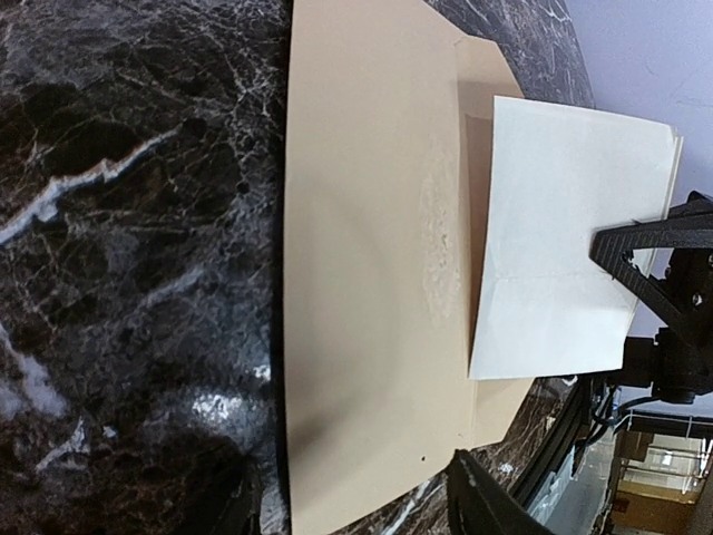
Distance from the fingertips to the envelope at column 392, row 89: 0.130 m.
